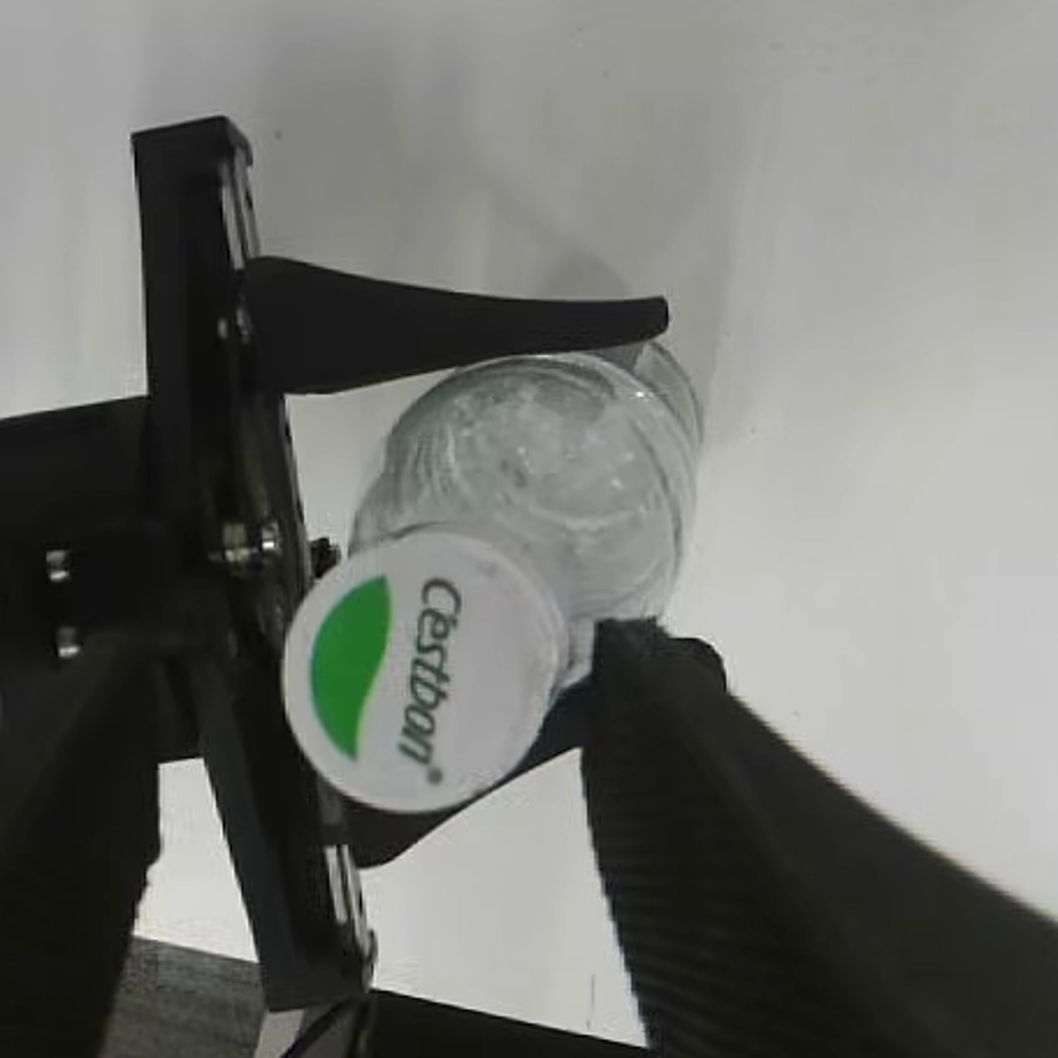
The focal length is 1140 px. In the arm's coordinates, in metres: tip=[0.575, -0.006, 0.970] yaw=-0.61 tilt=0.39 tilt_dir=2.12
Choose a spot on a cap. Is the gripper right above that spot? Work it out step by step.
Cap: at (416, 676)
Spot straight below the gripper: (420, 646)
Offset right in the picture ≈ 0.000 m
Offset up in the picture ≈ -0.004 m
Picture right, in the arm's axes = (cos(yaw), sin(yaw)) = (cos(-0.61), sin(-0.61)) = (0.820, -0.573)
Picture up, in the arm's axes = (-sin(yaw), cos(yaw)) = (0.573, 0.820)
Move = offset right · picture right + offset up · picture up = 0.000 · (0.820, -0.573) + (-0.004) · (0.573, 0.820) = (-0.002, -0.003) m
Target = tip + move = (0.575, -0.006) + (-0.002, -0.003) = (0.573, -0.009) m
Distance to move = √((-0.002)² + (-0.003)²) = 0.004 m
Lined up (within 0.02 m)? 0.004 < 0.02, so yes
